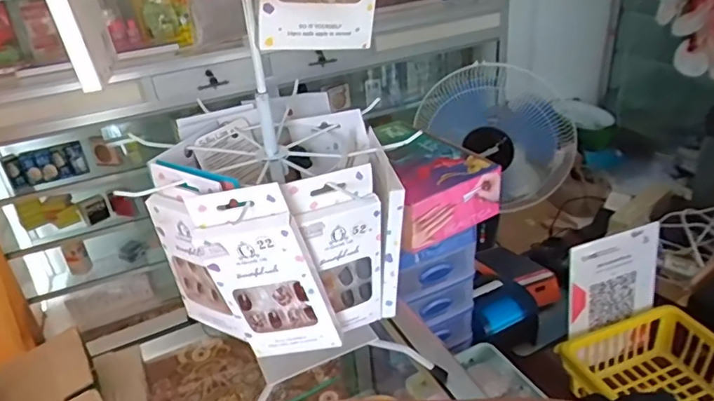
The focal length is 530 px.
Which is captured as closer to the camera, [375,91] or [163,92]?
[163,92]

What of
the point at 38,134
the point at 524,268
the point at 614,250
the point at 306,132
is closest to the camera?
the point at 306,132

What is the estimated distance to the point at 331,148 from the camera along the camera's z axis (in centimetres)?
46.1

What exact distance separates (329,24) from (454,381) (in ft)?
1.079

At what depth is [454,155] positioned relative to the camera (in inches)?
26.67

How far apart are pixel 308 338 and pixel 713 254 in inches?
33.60

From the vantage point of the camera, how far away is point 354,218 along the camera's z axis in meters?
0.379

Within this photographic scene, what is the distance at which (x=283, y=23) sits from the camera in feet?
0.995

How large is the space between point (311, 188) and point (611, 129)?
2.373 metres

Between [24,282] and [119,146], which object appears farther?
[24,282]

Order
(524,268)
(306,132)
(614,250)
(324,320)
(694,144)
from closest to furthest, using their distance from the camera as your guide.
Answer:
(324,320), (306,132), (614,250), (524,268), (694,144)

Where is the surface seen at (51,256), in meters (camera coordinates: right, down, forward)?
(-1.170, 0.214, 2.042)

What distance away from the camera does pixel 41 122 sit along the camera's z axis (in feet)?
5.318

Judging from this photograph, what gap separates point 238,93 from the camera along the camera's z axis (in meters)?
1.724

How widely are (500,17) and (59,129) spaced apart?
1.588m

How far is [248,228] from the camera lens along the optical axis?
0.345 meters

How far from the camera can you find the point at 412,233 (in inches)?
23.69

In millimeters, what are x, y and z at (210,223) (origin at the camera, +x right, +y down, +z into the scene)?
(-97, 16, 353)

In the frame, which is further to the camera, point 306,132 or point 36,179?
point 36,179

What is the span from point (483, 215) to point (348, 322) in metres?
0.287

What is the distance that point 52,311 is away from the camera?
1.917 m

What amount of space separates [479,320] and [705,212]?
1.419 feet

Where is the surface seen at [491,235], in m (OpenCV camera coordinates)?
(0.412, 0.107, 1.635)
